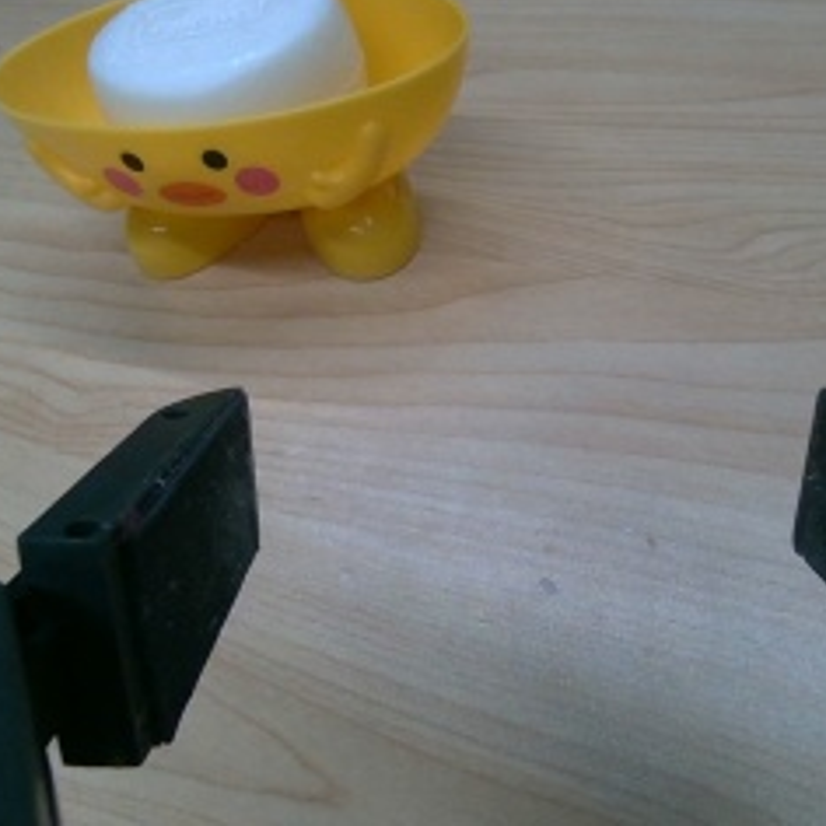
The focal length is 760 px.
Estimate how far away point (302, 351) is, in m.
0.199
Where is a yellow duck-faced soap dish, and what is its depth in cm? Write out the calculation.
Pixel: (211, 152)
Opposite edges: (22, 133), (435, 133)
Apparent span = 435 - 22 = 413 px
Physical span ≈ 9.8 cm
Distance from the camera = focal length × physical span / apparent span = 760 × 9.8 / 413 = 18.0 cm
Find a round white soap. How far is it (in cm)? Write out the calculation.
Pixel: (211, 54)
Opposite edges: (89, 56), (362, 56)
Apparent span = 362 - 89 = 273 px
Physical span ≈ 6.5 cm
Distance from the camera = focal length × physical span / apparent span = 760 × 6.5 / 273 = 18.1 cm
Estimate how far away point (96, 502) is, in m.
0.071
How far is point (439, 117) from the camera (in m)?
0.184
